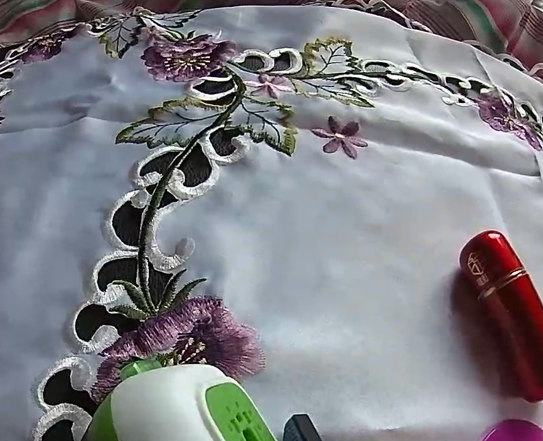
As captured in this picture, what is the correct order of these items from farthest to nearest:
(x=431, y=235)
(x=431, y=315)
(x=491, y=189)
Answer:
(x=491, y=189) > (x=431, y=235) > (x=431, y=315)

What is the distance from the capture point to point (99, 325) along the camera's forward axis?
128mm

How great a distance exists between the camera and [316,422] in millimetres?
115

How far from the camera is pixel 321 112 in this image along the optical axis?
0.21 metres

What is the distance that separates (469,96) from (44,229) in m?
0.29

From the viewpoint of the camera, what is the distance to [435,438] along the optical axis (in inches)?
4.48

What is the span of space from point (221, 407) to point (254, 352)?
0.161ft

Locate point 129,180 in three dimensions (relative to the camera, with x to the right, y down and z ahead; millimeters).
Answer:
(-66, -21, 174)

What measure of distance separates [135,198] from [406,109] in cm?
16.8

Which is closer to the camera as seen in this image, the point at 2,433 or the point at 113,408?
the point at 113,408

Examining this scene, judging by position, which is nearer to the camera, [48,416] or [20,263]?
[48,416]

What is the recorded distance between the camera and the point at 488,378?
5.11 inches

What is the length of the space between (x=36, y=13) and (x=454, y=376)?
1.916 ft

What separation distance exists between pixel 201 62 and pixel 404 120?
13.2 centimetres

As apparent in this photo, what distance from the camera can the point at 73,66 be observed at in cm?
24.3

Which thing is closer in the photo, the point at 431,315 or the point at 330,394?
the point at 330,394

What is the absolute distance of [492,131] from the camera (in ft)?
0.75

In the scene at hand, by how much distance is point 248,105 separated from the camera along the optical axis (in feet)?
0.70

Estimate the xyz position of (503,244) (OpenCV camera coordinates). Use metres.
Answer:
(0.099, 0.003, 0.143)

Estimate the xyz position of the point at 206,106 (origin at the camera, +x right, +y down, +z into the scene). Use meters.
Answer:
(-0.034, -0.065, 0.211)

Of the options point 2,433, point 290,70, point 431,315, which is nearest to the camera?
point 2,433

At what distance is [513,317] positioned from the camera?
0.426 feet

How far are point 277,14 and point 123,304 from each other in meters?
0.27
